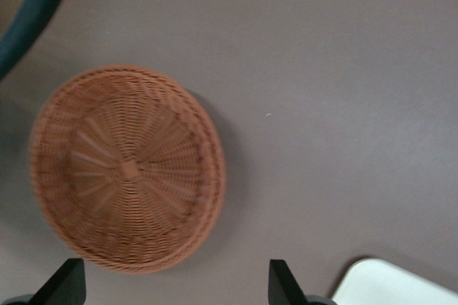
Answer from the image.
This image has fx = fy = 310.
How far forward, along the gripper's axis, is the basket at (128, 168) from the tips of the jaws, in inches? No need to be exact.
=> The basket at (128, 168) is 12in ahead.
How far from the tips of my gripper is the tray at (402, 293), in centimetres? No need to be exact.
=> About 40cm from the tray at (402, 293).
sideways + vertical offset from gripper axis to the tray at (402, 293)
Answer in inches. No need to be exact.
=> Shift 11in right and 7in down.
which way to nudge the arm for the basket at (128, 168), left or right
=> That's left.
